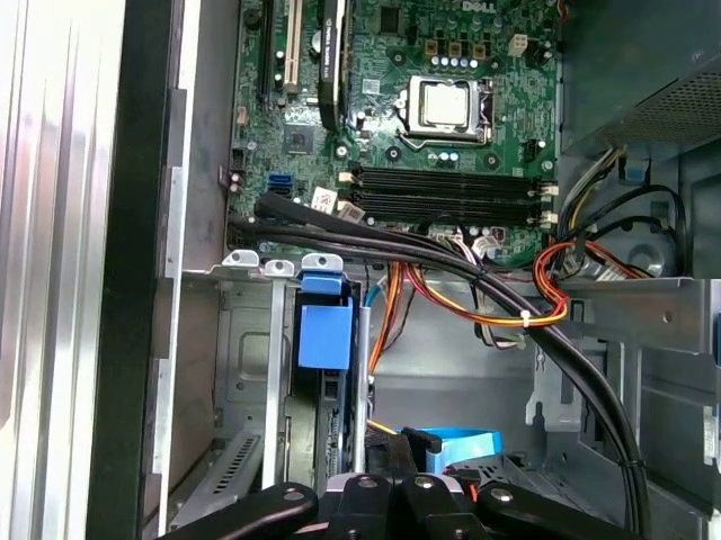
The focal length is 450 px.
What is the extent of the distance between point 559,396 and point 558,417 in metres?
0.014

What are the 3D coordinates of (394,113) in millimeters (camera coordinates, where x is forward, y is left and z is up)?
(338, -26, 124)

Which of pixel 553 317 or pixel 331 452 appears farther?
pixel 553 317

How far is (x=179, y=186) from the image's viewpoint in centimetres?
17.8

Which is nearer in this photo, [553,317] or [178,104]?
[178,104]

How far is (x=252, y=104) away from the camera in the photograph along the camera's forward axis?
332mm

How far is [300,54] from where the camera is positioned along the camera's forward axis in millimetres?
330

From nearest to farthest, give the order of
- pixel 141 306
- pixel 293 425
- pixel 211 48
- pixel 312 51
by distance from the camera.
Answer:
pixel 141 306 → pixel 293 425 → pixel 211 48 → pixel 312 51

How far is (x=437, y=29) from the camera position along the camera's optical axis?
342mm

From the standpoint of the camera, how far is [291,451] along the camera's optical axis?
189 mm

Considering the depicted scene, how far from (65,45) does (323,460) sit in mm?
371

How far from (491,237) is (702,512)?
0.618ft

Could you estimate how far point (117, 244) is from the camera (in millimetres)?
168

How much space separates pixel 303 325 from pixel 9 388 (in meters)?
0.290

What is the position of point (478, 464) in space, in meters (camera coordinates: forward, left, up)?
(0.339, -0.090, -0.144)

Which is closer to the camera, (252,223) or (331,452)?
(331,452)

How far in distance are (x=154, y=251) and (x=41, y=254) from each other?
9.33 inches

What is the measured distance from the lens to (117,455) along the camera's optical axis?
165mm

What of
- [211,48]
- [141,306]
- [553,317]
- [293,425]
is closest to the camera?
[141,306]

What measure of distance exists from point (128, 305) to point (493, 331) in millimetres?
239

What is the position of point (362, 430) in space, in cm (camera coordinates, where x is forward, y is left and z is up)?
(19.7, -0.1, -6.9)

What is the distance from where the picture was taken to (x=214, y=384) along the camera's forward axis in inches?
12.95

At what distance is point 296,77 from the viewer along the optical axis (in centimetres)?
32.0
